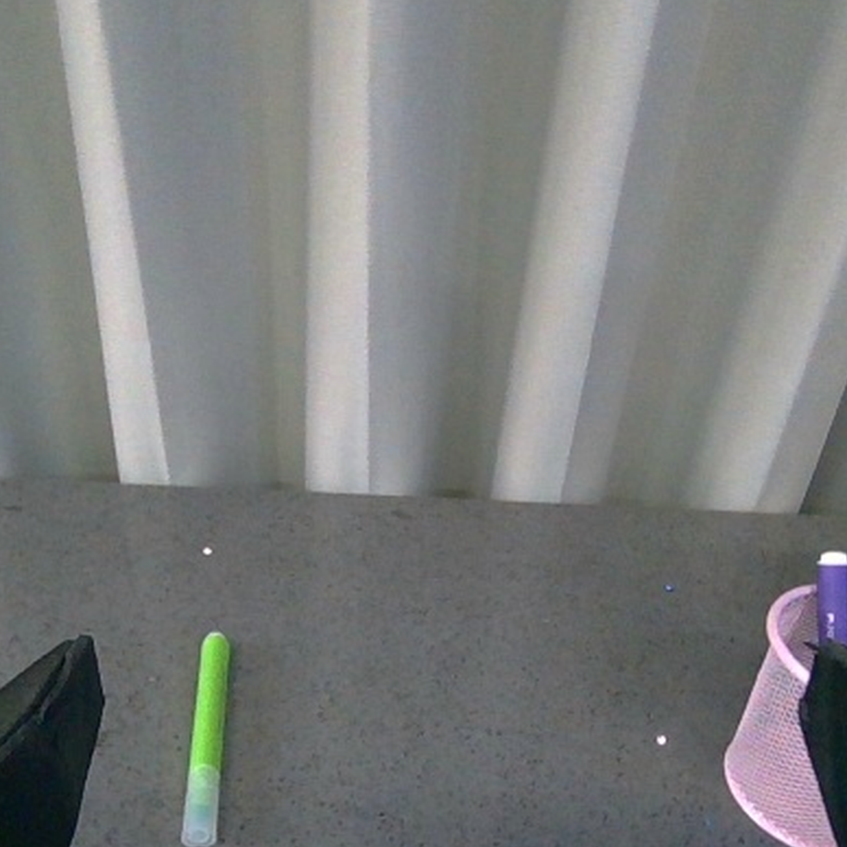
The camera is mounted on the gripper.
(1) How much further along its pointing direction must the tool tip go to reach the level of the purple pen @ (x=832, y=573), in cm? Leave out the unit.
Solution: 25.5
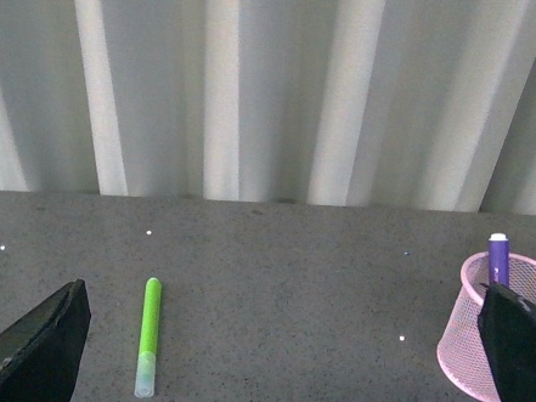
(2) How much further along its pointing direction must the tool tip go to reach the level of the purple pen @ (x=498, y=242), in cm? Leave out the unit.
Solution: 25.5
